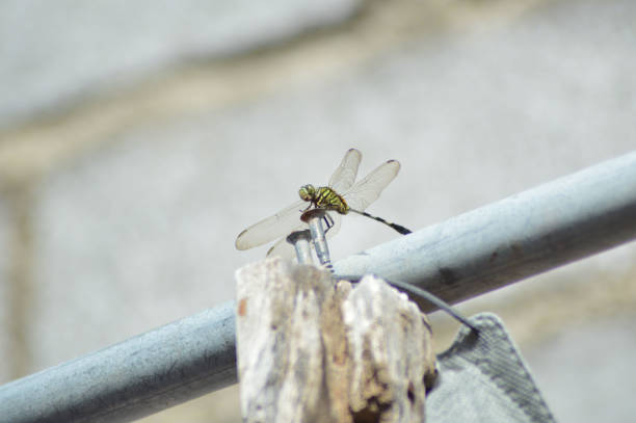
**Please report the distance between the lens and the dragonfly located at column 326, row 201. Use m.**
0.285 metres.

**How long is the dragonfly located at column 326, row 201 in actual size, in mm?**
63 millimetres.

